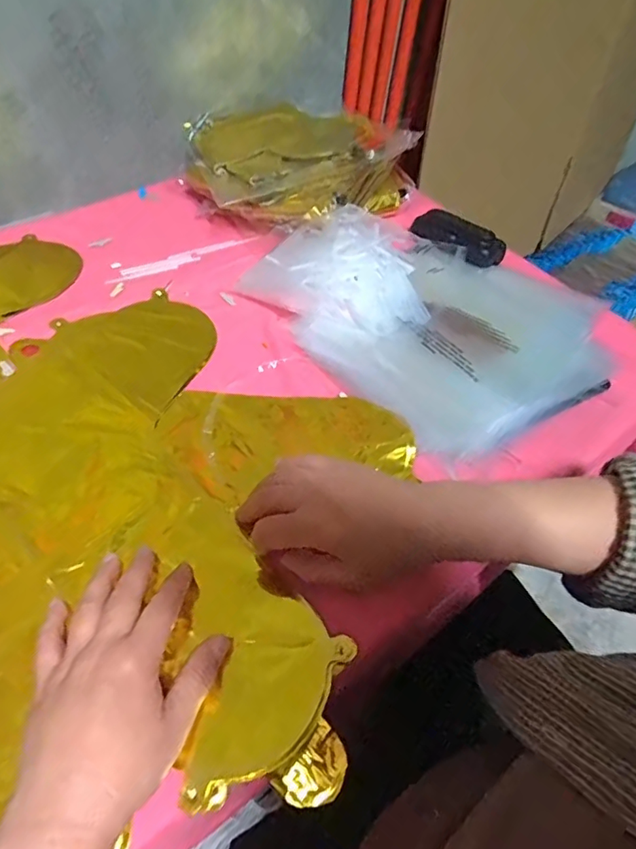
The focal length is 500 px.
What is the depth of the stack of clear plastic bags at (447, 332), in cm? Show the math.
Endpoints: (251, 267), (589, 399)
Real size ≈ 35.8 cm
Size in the image = sqrt((589 - 251)^2 + (399 - 267)^2) = 363 px
Depth = focal length * real size / size in the image = 500 * 35.8 / 363 = 49.3 cm
